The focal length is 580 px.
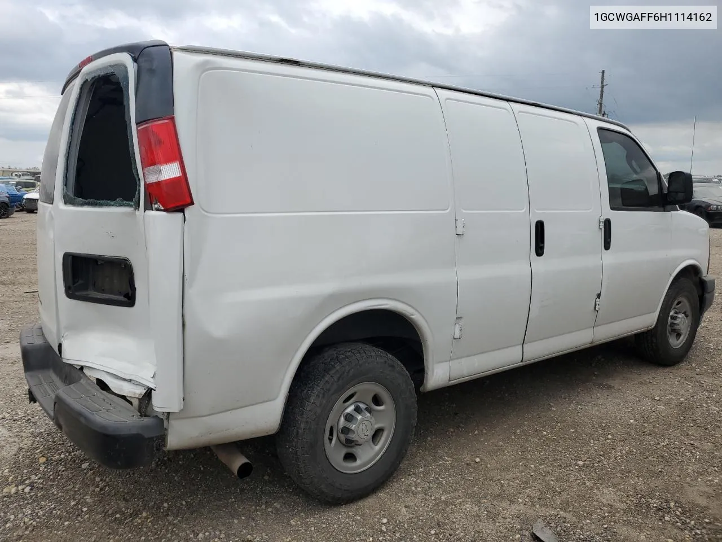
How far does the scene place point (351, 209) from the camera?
2859mm

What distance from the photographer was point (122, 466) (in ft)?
7.87

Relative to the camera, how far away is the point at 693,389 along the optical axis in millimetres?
4812

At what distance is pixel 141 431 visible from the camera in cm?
238

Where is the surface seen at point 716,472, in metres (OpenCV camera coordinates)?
(2.11, 1.20, 3.46)

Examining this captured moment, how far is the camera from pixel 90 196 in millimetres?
3076

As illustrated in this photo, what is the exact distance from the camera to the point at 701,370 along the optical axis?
530 centimetres

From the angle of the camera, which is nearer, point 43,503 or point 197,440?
point 197,440

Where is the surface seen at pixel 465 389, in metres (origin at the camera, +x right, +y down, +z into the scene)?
(0.85, 0.96, 4.73)

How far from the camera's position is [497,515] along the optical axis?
2.99 meters

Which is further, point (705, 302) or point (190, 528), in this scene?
point (705, 302)

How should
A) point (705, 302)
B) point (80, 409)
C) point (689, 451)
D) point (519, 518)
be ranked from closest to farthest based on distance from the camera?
point (80, 409) < point (519, 518) < point (689, 451) < point (705, 302)

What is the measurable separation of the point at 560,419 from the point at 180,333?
2.95 metres

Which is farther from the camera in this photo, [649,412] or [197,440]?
[649,412]

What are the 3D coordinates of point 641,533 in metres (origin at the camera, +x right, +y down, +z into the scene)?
(1.38, 1.29, 2.86)

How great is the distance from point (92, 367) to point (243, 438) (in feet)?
2.62

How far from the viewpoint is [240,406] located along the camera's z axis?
2.60 m

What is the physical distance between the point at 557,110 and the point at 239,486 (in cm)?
335

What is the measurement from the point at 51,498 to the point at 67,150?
1819 mm

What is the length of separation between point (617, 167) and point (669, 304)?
55.0 inches

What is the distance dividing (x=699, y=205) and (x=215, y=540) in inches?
848

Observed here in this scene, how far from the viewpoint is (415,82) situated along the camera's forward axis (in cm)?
330

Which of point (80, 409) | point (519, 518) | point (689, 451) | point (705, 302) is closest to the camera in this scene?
point (80, 409)
